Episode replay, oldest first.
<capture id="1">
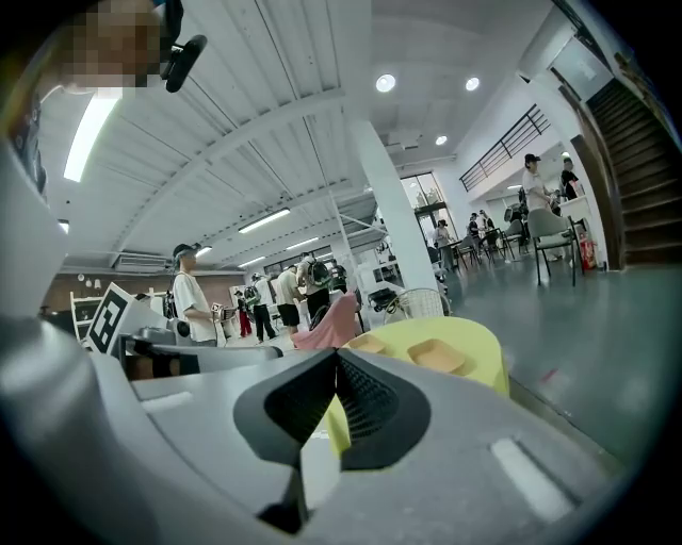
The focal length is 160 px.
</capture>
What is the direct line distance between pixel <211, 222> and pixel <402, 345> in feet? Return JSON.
{"answer_ft": 12.8}
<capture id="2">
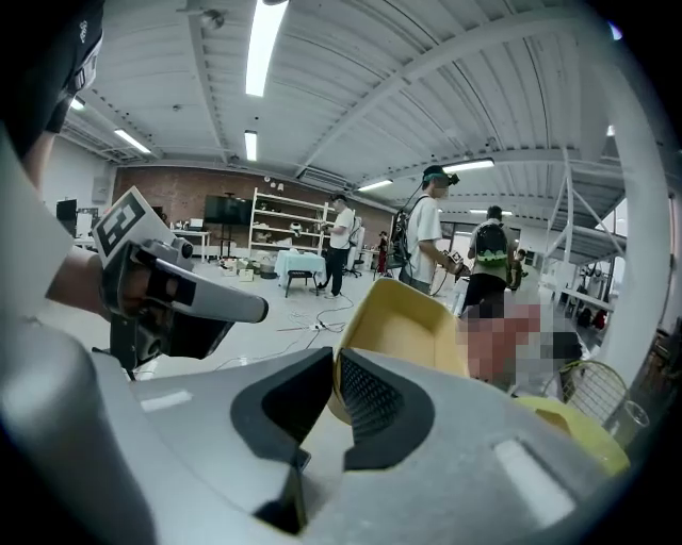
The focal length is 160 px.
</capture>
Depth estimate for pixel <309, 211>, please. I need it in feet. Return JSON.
{"answer_ft": 15.6}
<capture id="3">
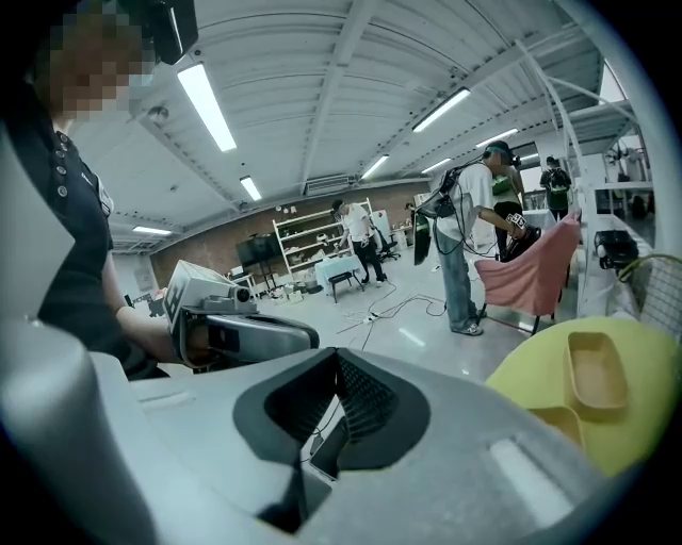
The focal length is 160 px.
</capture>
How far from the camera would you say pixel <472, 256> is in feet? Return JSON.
{"answer_ft": 8.4}
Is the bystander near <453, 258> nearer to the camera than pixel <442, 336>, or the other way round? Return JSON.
{"answer": "bystander near <453, 258>"}
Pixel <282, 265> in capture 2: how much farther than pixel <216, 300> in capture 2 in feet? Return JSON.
{"answer_ft": 7.5}
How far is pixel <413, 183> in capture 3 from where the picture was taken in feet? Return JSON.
{"answer_ft": 18.1}
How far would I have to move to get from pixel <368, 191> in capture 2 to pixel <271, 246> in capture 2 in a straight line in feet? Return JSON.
{"answer_ft": 11.9}
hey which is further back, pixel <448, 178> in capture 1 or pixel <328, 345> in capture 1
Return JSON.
{"answer": "pixel <448, 178> in capture 1"}
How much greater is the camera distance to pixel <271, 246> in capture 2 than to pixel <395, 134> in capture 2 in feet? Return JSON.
{"answer_ft": 7.1}
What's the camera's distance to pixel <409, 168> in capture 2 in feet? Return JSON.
{"answer_ft": 10.2}
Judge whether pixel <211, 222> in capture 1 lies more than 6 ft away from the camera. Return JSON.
{"answer": true}
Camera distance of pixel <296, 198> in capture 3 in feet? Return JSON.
{"answer_ft": 15.9}
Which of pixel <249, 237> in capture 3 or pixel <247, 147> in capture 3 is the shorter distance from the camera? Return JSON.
{"answer": "pixel <247, 147> in capture 3"}
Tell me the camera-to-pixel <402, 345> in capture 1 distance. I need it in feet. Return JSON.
{"answer_ft": 1.8}
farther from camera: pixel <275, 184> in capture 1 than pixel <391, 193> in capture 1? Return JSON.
{"answer": true}
